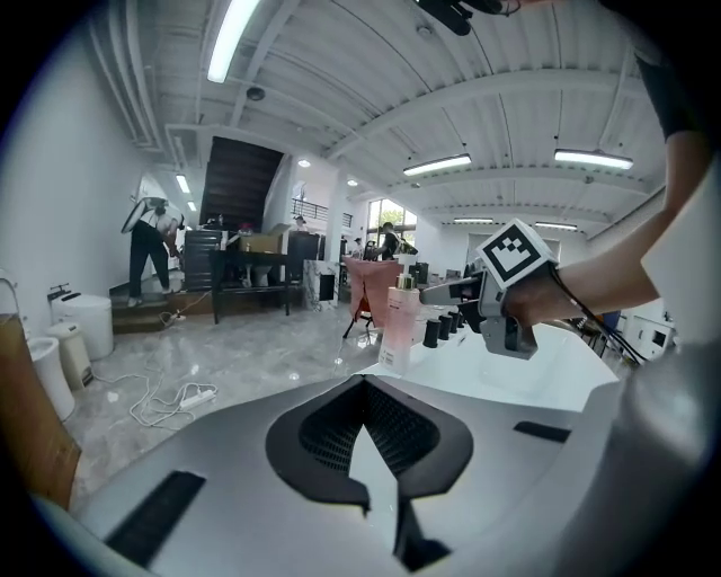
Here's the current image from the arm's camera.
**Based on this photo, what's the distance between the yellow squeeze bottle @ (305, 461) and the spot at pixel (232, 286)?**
I don't see any yellow squeeze bottle in this image.

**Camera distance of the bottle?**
Roughly 0.36 metres.

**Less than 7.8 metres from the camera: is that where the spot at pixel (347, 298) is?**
Yes.

